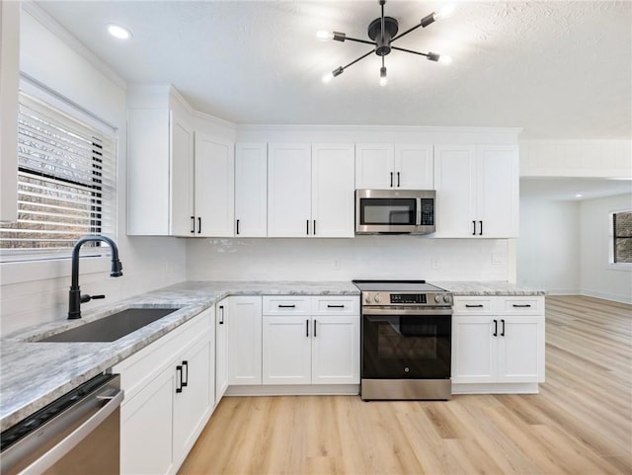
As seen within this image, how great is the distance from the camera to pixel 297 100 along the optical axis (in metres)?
2.40

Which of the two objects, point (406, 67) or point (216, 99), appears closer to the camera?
point (406, 67)

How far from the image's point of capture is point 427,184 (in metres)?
2.88

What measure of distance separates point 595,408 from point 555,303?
510 centimetres

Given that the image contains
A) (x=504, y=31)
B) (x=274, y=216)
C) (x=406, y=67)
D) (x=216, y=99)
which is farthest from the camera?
(x=274, y=216)

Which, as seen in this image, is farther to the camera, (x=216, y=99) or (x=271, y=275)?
(x=271, y=275)

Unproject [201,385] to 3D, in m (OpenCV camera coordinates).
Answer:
(-0.75, 0.97, 1.96)

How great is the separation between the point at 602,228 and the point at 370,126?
7.50m

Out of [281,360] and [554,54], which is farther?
[281,360]

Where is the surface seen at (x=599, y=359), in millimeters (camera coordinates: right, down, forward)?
(3170, 1367, 3346)

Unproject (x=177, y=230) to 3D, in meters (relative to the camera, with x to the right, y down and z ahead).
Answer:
(-1.07, -0.05, 2.31)

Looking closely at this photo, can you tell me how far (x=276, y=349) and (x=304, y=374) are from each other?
33cm

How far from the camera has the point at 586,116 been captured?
8.71 ft

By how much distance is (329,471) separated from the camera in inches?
68.5

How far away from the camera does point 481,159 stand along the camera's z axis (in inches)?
115

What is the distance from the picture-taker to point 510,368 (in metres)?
2.59

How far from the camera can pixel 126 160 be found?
7.17ft

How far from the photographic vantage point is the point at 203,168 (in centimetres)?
268

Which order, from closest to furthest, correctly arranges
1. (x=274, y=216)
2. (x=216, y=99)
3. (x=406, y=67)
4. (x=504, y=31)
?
(x=504, y=31) < (x=406, y=67) < (x=216, y=99) < (x=274, y=216)

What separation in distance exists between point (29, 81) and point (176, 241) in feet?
5.43

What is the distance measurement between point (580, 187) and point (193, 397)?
6960mm

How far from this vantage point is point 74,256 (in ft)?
5.17

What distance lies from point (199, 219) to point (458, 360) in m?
2.56
